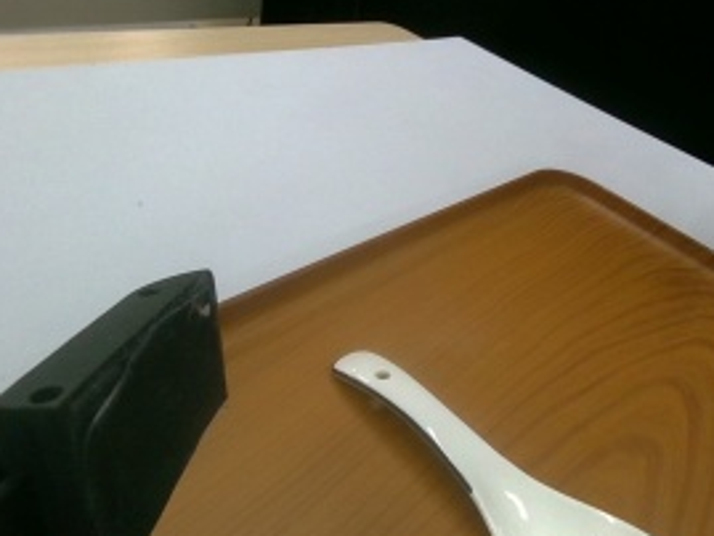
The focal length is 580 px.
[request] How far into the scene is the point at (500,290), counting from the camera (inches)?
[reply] Depth: 10.8 in.
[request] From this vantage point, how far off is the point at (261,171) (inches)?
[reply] The camera is 12.6 in from the point at (261,171).
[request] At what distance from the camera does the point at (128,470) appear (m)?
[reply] That's 0.068 m.
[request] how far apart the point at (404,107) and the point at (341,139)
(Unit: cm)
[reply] 8.9 cm
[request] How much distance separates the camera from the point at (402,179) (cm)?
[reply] Depth: 34.9 cm.
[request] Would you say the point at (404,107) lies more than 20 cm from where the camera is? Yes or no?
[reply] yes
